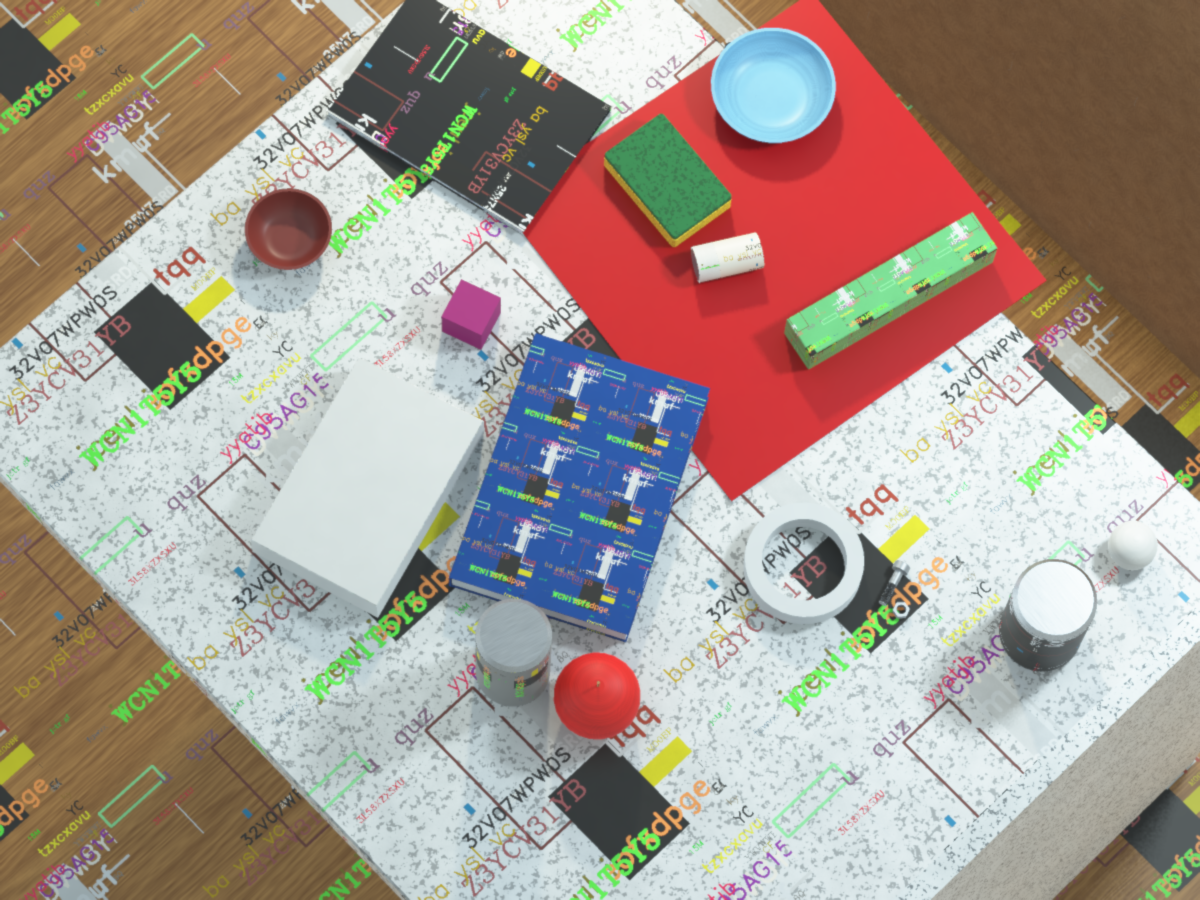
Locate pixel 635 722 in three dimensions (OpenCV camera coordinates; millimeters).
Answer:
(31, 241, 3732)

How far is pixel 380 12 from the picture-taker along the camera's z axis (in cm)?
463.2

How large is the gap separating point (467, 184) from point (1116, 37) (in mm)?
667

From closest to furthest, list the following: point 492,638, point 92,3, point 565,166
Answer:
point 492,638
point 565,166
point 92,3

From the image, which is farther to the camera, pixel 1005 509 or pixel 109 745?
pixel 109 745

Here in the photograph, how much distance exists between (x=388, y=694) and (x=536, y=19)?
665 mm

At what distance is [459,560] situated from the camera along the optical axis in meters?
3.75

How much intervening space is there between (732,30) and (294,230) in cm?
91.7

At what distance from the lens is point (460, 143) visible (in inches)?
153.15

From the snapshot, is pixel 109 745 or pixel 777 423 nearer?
pixel 777 423

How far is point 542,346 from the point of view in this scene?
12.502ft

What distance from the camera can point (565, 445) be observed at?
378.1 cm

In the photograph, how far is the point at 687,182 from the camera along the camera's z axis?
3.87 meters

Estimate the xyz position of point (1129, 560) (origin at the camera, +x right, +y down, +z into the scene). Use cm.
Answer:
(47.1, 9.8, 375.5)

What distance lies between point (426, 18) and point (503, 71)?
89 millimetres

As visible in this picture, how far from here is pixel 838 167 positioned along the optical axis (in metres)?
3.90

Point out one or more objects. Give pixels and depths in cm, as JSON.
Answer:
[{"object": "box", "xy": [890, 290], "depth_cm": 382.4}, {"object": "bowl", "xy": [288, 229], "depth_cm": 386.6}]

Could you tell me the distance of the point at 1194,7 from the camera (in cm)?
389.2
